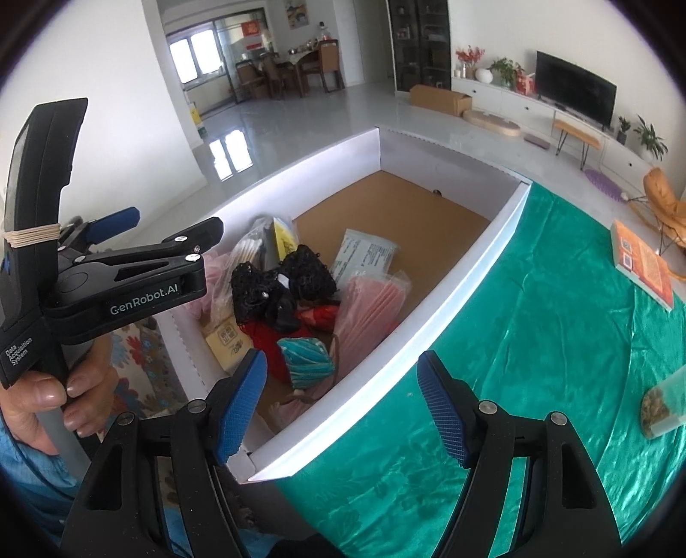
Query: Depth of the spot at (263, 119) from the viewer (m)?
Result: 2.683m
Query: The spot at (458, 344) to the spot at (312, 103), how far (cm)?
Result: 353.4cm
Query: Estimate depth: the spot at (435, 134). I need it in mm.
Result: 1837mm
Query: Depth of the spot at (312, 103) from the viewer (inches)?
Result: 111.6in
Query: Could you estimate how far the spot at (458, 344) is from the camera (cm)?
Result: 27.6cm
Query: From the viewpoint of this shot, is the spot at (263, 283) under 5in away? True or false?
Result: False
